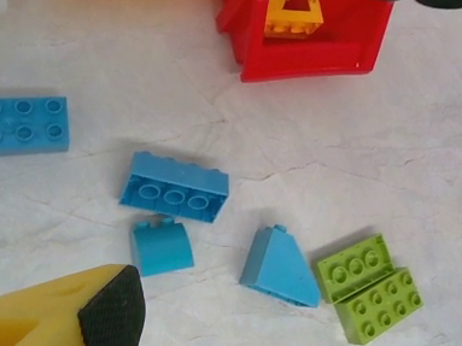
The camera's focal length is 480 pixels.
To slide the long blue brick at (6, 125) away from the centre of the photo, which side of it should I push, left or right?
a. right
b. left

a.

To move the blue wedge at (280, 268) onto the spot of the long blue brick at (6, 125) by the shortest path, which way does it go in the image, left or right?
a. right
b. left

b.

